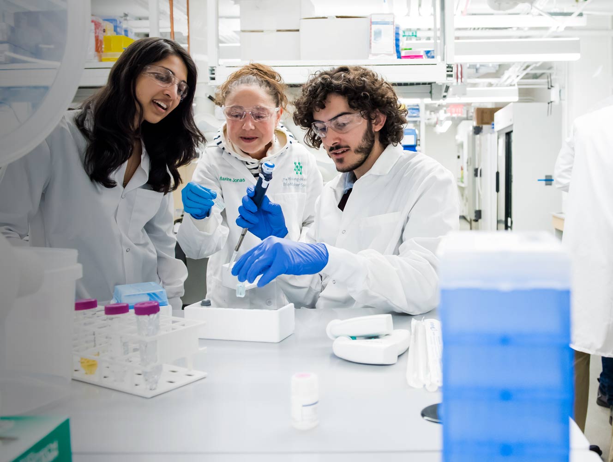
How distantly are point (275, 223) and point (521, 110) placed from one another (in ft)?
18.9

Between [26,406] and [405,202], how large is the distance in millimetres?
1313

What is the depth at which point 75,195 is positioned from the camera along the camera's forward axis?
5.53 feet

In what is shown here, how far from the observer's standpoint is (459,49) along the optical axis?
13.6 feet

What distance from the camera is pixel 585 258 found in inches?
85.0

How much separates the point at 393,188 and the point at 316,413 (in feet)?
3.70

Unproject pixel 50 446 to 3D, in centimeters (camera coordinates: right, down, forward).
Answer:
(-30, 26, 56)

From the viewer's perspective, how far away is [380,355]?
42.0 inches

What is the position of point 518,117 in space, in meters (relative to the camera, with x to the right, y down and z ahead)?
(2.88, -1.55, 6.41)

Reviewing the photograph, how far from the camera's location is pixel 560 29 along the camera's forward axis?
5.71 meters

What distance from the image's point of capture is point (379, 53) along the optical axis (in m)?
2.42

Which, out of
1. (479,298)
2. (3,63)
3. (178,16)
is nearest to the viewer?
(479,298)

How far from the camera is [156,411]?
862 mm

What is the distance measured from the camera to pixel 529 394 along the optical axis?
1.42 feet

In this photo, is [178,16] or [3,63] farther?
[178,16]

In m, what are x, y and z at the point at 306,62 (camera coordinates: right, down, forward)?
(0.00, -0.86, 2.41)

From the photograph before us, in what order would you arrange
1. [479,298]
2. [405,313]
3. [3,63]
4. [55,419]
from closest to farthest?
[479,298]
[55,419]
[3,63]
[405,313]

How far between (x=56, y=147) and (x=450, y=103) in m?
7.79

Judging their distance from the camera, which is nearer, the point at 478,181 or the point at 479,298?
the point at 479,298

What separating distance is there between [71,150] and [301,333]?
106 centimetres

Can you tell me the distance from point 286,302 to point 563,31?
625cm

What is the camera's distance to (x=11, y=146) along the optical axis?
0.66m

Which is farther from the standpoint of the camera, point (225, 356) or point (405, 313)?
point (405, 313)
